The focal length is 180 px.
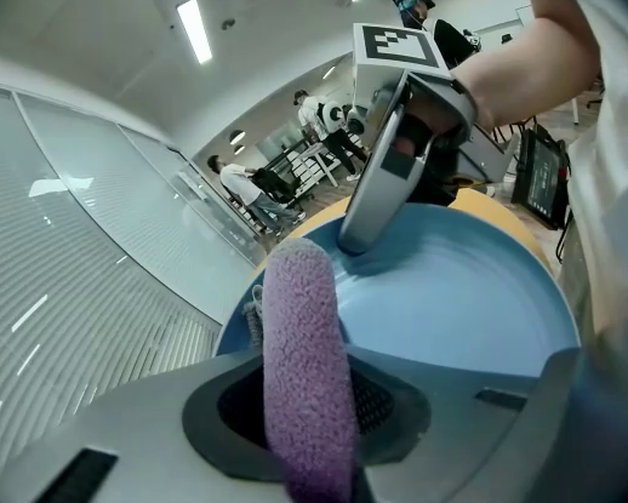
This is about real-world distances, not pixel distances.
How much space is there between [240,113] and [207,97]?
0.725 metres

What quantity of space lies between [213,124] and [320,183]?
98.57 inches

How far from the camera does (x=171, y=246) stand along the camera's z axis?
0.838 meters

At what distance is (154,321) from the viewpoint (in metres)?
0.475

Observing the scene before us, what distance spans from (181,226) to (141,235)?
0.457m

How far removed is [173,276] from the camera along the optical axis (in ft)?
2.332

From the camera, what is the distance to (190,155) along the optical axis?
9.560 feet

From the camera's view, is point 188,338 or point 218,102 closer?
point 188,338

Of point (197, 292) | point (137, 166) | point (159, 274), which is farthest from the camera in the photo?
point (137, 166)

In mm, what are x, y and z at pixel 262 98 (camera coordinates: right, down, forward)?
(-979, -3078, 2946)

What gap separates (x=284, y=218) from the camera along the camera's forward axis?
9.870 ft

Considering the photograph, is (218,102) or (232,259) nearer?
(232,259)

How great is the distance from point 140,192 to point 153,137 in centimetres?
173.4

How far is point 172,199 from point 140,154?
588 millimetres

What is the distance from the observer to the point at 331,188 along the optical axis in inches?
127.15

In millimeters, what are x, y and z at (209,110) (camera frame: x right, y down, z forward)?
(-1969, -2738, 2676)

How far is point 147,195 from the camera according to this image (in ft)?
2.927

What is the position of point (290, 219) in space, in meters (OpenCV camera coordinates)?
(-0.396, -0.536, 3.043)

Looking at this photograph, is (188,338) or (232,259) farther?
(232,259)

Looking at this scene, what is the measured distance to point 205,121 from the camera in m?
2.747

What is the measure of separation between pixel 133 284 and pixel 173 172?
5.993ft

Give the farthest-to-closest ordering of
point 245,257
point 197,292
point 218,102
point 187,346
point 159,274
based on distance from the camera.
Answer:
1. point 218,102
2. point 245,257
3. point 197,292
4. point 159,274
5. point 187,346

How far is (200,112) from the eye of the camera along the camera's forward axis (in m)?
2.619
